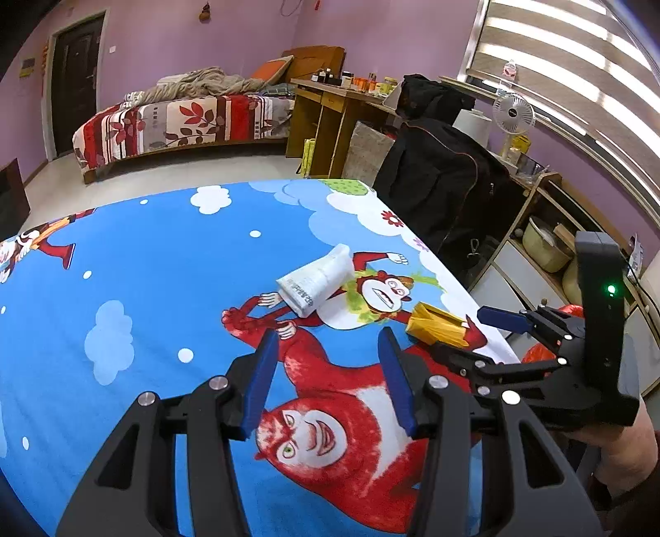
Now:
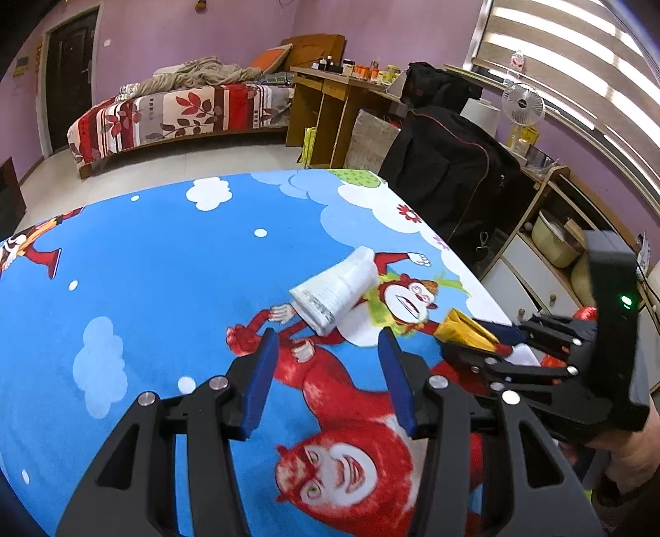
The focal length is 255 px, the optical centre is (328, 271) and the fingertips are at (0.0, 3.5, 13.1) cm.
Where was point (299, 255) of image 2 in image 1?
[288, 253]
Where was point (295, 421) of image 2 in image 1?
[276, 389]
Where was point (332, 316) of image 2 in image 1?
[311, 300]
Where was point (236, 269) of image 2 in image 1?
[232, 264]
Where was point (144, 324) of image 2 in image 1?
[151, 307]
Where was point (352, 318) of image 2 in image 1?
[331, 305]
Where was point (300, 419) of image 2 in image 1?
[280, 387]
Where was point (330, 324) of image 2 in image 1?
[309, 306]
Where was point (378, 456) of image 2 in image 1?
[348, 424]
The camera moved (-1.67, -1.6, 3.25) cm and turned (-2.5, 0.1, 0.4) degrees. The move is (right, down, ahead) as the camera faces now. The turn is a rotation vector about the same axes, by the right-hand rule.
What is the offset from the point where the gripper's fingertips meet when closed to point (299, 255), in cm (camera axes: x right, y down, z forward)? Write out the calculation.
Same point in image 1: (288, 253)
Lens distortion: small
Corrected for the turn = (288, 253) rotated by (2.5, -0.1, -0.4) degrees = (287, 242)
Shift in y = 242 - 255 = -13 px
Pixels from centre = 242 - 271 = -29 px
Depth = (focal length * move down - pixels from centre * move ahead) / shift = (255 * (-1.6) - (-29) * 3.25) / (-13) = (-408 - (-94.25)) / (-13) = -313.75 / (-13) = 24.1 cm
Right of the camera = (x - centre x) * depth / focal length = (299 - 328) * 24.1 / 255 = -2.7 cm
Down from the camera = (y - centre y) * depth / focal length = (255 - 271) * 24.1 / 255 = -1.5 cm
Offset = (right, down, depth) - fingertips = (-2.7, -1.5, 24.1) - (0.0, 3.5, 13.1) = (-2.7, -5.0, 11.0) cm
Between the fingers? no
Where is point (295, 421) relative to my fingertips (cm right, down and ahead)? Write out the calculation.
Same point in image 1: (276, 389)
Lens distortion: too large to triangulate
Depth by eye: about 13.7 cm
Right of the camera: about -2.0 cm
Down from the camera: about 9.2 cm
Offset = (right, down, depth) - fingertips = (-2.0, 9.2, 13.7) - (0.0, 3.5, 13.1) = (-2.0, 5.7, 0.6) cm
Between the fingers? no
